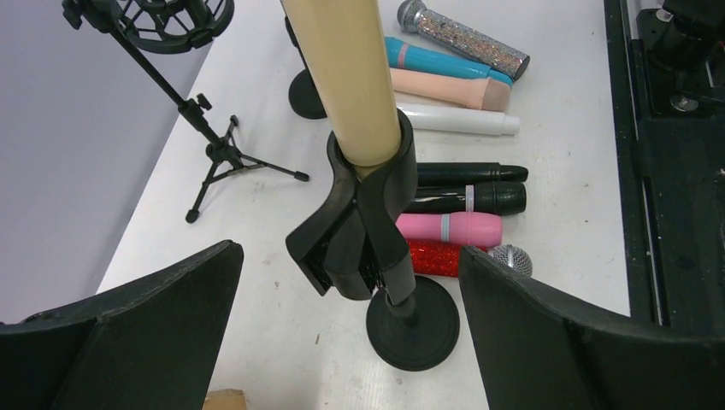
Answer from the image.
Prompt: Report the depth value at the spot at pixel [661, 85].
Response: 50.0 centimeters

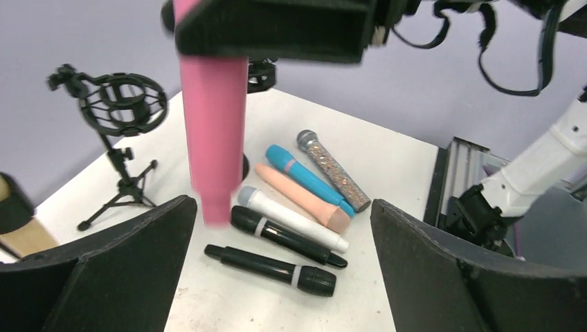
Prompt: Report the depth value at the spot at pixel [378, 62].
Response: 73.9 centimeters

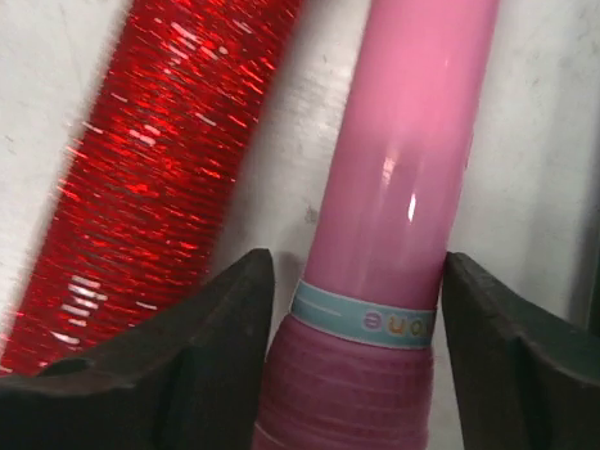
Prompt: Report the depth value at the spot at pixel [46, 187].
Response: 16.8 centimeters

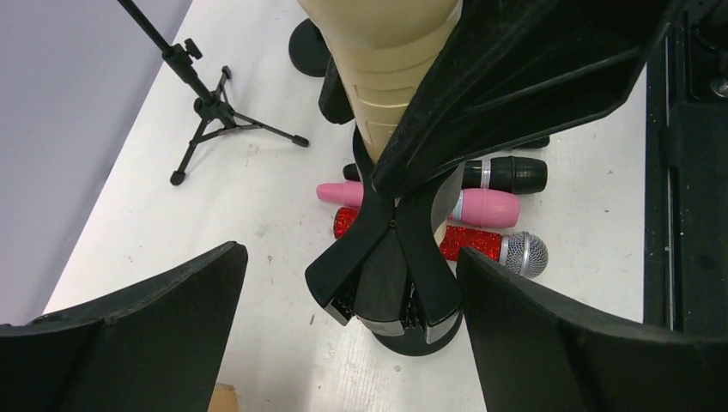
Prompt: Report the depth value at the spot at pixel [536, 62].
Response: 9.9 centimeters

